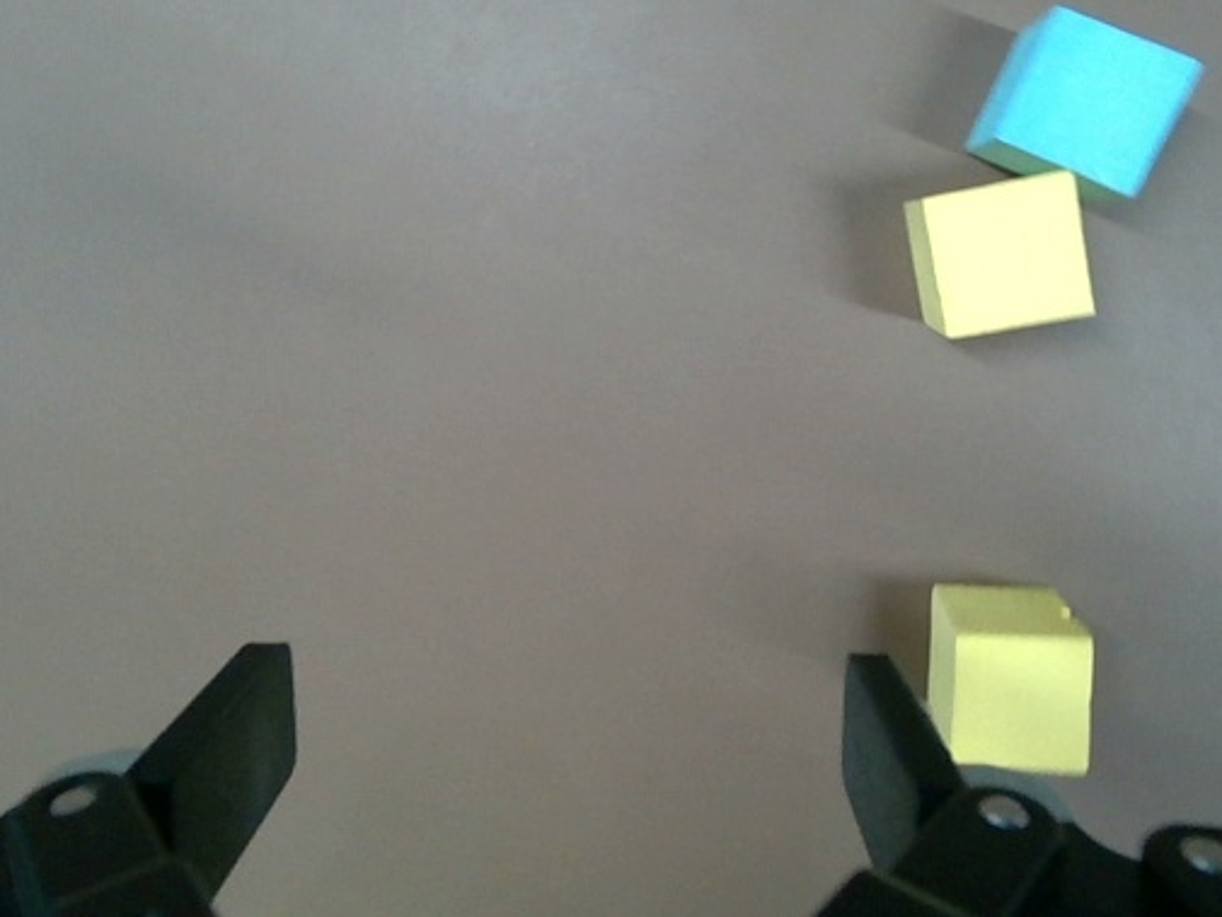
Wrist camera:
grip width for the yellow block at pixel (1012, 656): 7 centimetres
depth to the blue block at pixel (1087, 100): 38 centimetres
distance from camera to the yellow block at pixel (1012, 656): 41 centimetres
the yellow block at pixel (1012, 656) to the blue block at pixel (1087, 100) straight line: 24 centimetres
